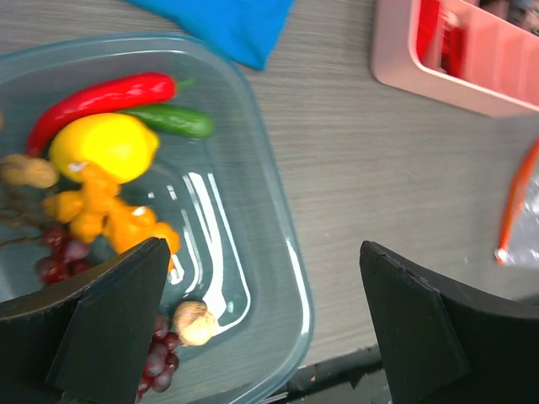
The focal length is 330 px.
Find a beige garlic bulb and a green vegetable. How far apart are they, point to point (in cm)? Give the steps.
Beige garlic bulb: at (195, 324), depth ~ 33.9 cm
Green vegetable: at (182, 121), depth ~ 33.7 cm
Offset in the image plane ~ 20.9 cm
Depth offset = 33.9 - 33.7 = 0.2 cm
Total distance = sqrt(offset in the image plane**2 + depth offset**2) = sqrt(20.9**2 + 0.2**2) = 20.9 cm
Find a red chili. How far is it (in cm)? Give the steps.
Position in the image: (143, 88)
Edges: (28, 137), (168, 75)
Size in pixels = sqrt((168 - 28)**2 + (137 - 75)**2) = 153 px
True size ~ 13.6 cm
Depth = focal length * true size / size in pixels = 330 * 13.6 / 153 = 29.3 cm
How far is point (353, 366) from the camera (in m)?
0.492
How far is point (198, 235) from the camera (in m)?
0.379
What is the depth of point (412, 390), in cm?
9.6
